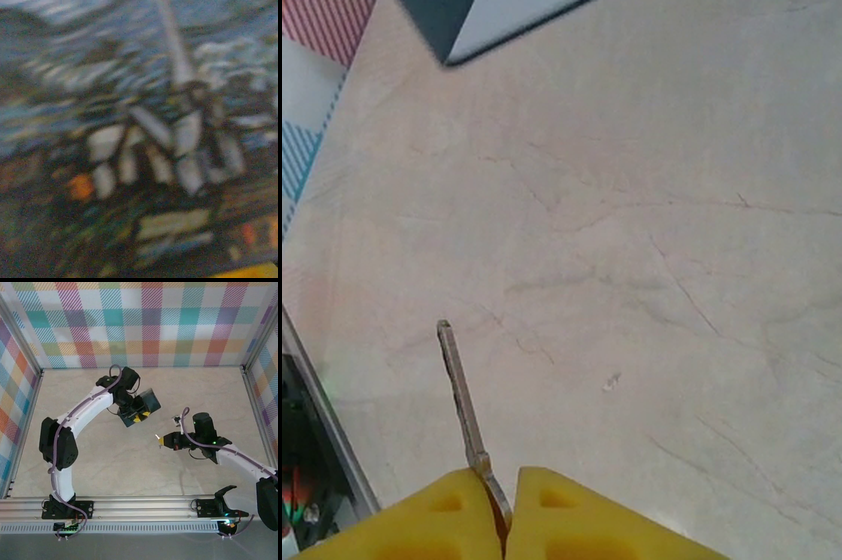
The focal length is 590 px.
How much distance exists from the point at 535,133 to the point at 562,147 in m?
0.029

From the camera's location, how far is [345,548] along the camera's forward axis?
6.5 centimetres

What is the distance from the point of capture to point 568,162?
0.318 metres

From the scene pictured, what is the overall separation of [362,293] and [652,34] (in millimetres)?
297

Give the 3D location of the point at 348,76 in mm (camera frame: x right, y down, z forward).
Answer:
(-233, -223, 620)

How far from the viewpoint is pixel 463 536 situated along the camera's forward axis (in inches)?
2.73

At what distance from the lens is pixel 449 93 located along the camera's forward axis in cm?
43.5

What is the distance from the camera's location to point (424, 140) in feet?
1.468

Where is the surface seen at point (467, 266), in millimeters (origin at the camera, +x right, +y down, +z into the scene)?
(-59, -8, 362)

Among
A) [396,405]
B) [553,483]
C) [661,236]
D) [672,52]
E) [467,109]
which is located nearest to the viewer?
[553,483]

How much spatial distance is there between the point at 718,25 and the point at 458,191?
19.3 cm

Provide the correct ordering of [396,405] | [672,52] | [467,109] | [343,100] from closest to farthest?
[672,52]
[396,405]
[467,109]
[343,100]

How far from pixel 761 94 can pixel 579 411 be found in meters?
0.153

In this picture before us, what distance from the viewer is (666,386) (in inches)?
9.44

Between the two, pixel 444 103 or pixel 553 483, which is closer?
pixel 553 483

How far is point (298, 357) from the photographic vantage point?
20.76 inches

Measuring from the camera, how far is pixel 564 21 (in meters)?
0.351

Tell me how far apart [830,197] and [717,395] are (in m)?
0.080

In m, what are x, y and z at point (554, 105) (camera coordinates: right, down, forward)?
(-0.005, -0.100, 0.338)

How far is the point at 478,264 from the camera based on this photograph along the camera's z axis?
354mm

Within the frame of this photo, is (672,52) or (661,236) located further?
(672,52)

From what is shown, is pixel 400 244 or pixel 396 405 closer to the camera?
pixel 396 405

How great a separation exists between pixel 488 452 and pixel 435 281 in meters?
0.129
